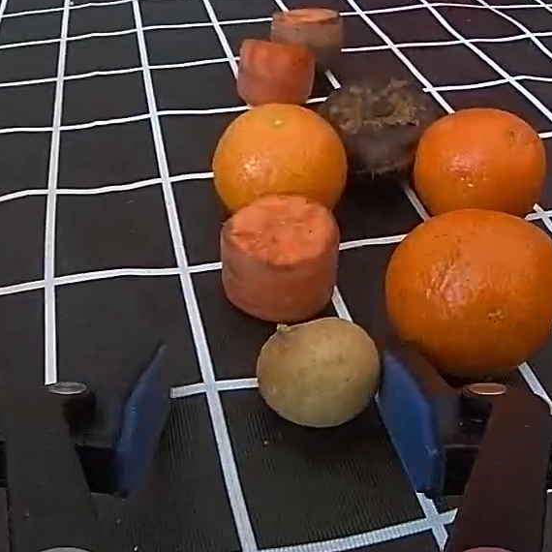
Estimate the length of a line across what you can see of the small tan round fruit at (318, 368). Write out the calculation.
True span ≈ 2.3 cm
Opposite edges: (308, 322), (331, 427)
Span in pixels = √((331 − 308)² + (427 − 322)²) = 107 px
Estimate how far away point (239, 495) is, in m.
0.14
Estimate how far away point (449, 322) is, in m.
0.15
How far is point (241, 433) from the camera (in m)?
0.15
